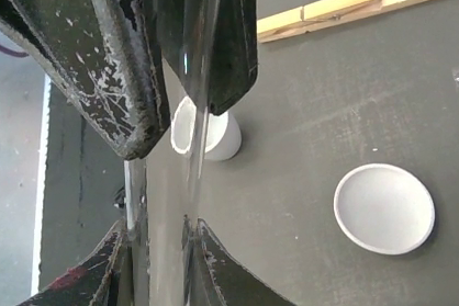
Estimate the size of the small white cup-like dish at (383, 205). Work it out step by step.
Physical span ~ 5.3 cm
Edges: (334, 209), (434, 209)
Apparent span = 434 - 334 = 100 px
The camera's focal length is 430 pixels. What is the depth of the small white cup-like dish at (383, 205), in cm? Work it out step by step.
Depth = focal length * physical span / apparent span = 430 * 5.3 / 100 = 22.8 cm
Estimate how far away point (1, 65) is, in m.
0.603
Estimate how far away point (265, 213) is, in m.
0.295
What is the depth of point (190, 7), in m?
0.074
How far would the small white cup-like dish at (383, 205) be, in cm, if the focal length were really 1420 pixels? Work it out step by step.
Depth = focal length * physical span / apparent span = 1420 * 5.3 / 100 = 75.3 cm
